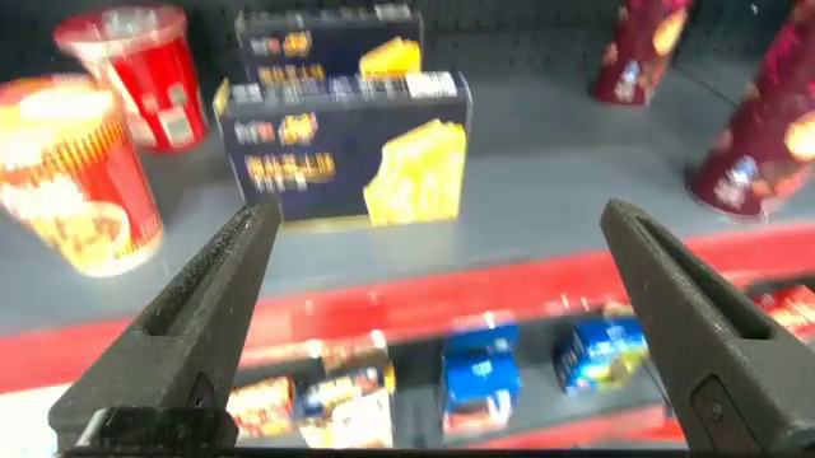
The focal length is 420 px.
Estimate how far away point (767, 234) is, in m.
0.345
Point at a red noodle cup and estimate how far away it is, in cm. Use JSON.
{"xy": [652, 19], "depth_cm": 40.1}
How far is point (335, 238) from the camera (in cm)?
31.7
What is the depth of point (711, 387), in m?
0.076
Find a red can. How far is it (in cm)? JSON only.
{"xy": [125, 40], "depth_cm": 31.2}
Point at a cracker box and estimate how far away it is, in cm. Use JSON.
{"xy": [344, 42], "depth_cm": 37.2}
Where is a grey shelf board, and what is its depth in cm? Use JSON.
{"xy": [567, 152], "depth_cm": 40.7}
